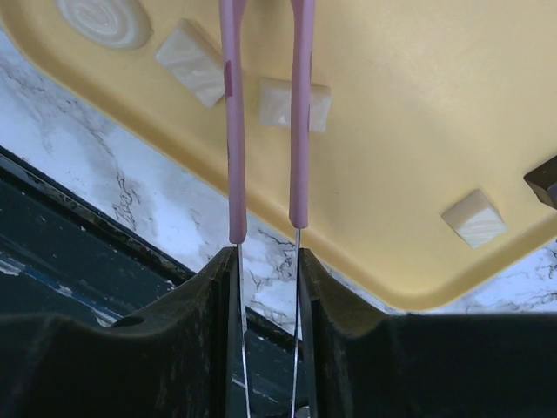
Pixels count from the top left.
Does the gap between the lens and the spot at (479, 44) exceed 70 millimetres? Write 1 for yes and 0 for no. 1
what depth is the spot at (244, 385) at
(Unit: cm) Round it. It's roughly 32 centimetres from the lens.
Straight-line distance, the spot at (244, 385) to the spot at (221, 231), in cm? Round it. Just about 18 centimetres.
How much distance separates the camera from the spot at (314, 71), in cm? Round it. Estimated at 17 centimetres.
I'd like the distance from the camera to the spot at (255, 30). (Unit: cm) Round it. It's 16 centimetres away.
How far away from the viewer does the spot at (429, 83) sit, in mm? 169 millimetres.
